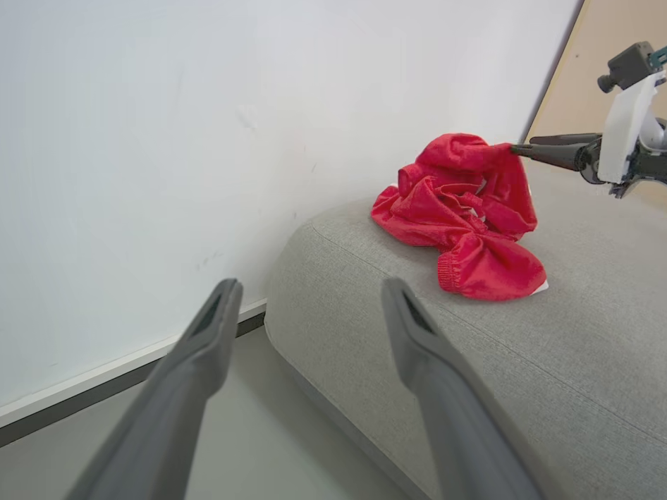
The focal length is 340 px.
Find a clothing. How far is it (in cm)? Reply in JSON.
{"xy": [457, 209], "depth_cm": 40.0}
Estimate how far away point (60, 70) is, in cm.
33.2
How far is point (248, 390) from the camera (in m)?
0.625
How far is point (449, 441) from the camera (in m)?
0.063
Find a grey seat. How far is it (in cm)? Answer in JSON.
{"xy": [595, 354], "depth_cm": 32.6}
